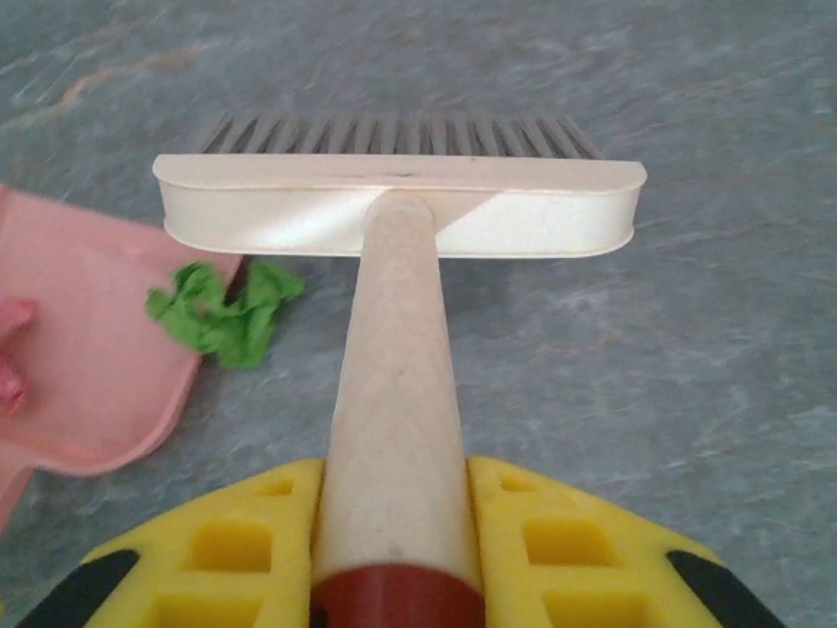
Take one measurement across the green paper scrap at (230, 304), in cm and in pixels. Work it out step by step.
Actual size ~ 5.5 cm
Endpoints: (173, 272), (272, 328)
Size in the image = sqrt((272 - 173)**2 + (328 - 272)**2) = 114 px
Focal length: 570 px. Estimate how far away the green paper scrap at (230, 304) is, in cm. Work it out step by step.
Distance from the camera = focal length * actual size / size in the image = 570 * 5.5 / 114 = 27.5 cm
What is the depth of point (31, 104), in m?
0.328
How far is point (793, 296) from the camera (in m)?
0.297
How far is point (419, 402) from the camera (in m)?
0.094
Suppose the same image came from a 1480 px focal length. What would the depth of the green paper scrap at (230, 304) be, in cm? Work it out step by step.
Distance from the camera = focal length * actual size / size in the image = 1480 * 5.5 / 114 = 71.4 cm
